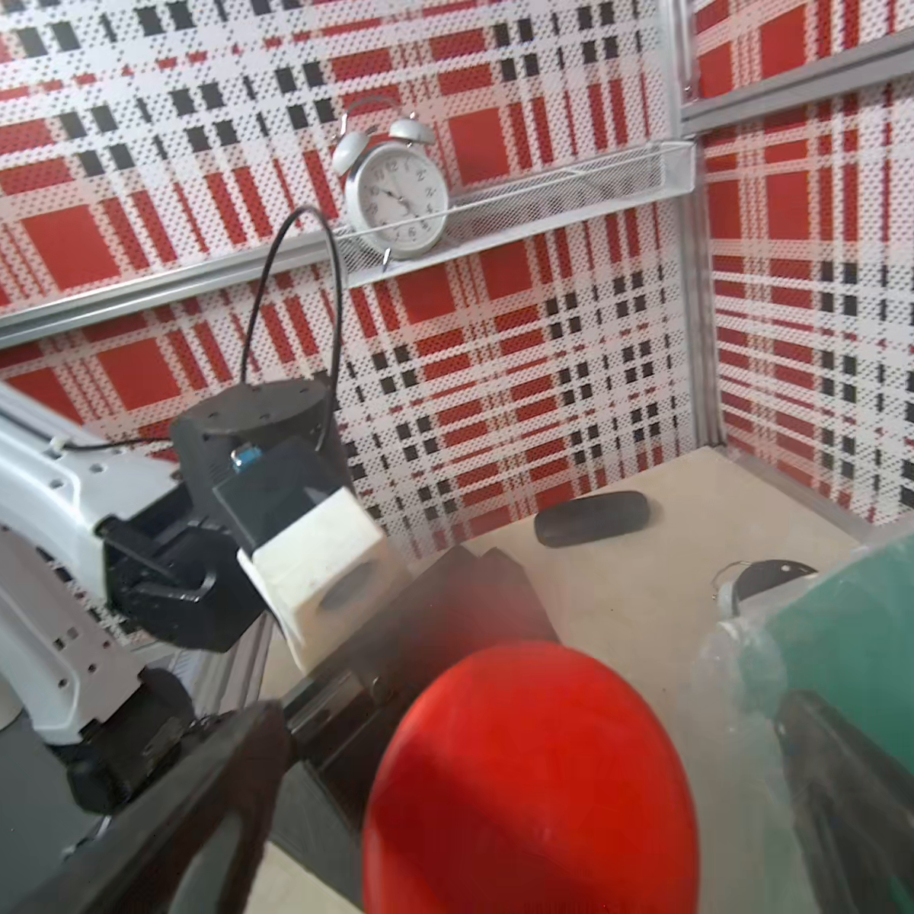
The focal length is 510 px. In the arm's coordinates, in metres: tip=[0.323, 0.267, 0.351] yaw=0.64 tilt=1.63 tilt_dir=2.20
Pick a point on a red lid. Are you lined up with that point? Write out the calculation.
Red lid: pixel (526, 783)
Going straight down, the gripper lands at: (529, 741)
Error right in the image ≈ -0.001 m
Error up in the image ≈ -0.007 m
Image right, in the arm's axes = (cos(yaw), sin(yaw)) = (cos(0.64), sin(0.64)) = (0.802, 0.597)
Image up, in the arm's axes = (-sin(yaw), cos(yaw)) = (-0.597, 0.802)
Move = error right × image right + error up × image up = -0.001 × (0.802, 0.597) + (-0.007) × (-0.597, 0.802) = (0.003, -0.006) m
New position = tip + move = (0.323, 0.267) + (0.003, -0.006) = (0.326, 0.261) m
Length of the move = √(0.003² + (-0.006)²) = 0.007 m
Lined up (within 0.02 m)? 0.007 < 0.02, so yes
